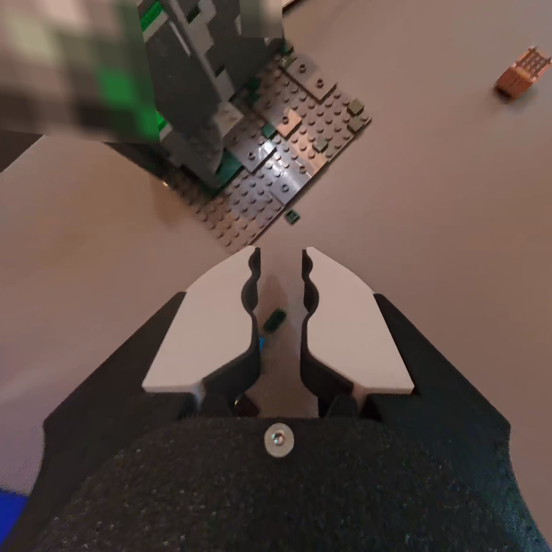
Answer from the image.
From this vantage point, how far off is the surface at x=233, y=45 in cm?

14.2

Find the distance between the dark tile @ x=292, y=217 and the camera. Use cm.

16.6

How far does the grey studded baseplate @ x=336, y=124 lie from the point of view of this shot in cm?

15.8

Judging from the image, how far is the grey studded baseplate @ x=336, y=124 from the dark tile @ x=292, y=217 in cm?

6.6

Distance of the surface at x=551, y=125 from the lens in cm?

14.2

what depth is the surface at x=486, y=358 at
Use cm.

14.6

How much is the distance from the surface at x=477, y=368 to the surface at x=267, y=224 in cm?

15.6

